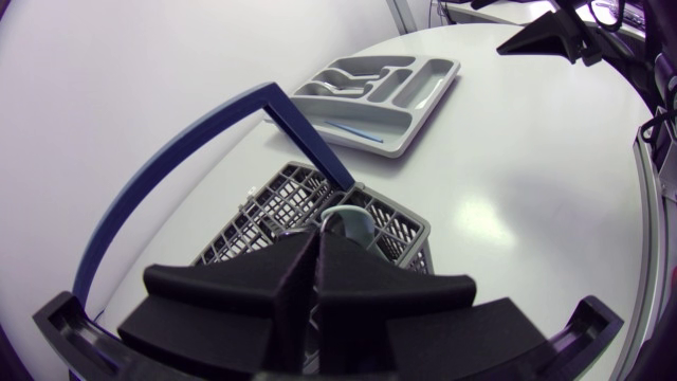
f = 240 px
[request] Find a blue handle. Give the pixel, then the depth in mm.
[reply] x=190, y=138, 94 mm
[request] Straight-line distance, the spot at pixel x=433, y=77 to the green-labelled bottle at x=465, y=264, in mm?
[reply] Not in frame.
